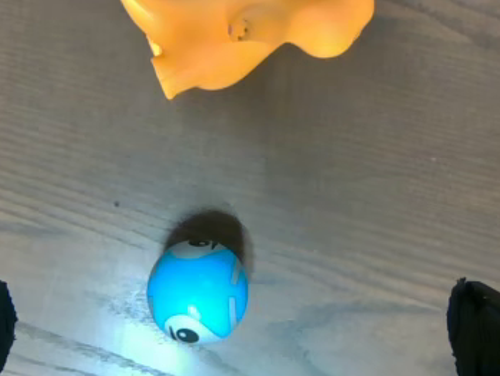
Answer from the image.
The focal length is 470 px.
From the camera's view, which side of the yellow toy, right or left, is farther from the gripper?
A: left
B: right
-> B
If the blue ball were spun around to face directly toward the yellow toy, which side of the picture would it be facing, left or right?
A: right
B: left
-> A
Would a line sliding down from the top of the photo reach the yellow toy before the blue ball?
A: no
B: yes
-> B
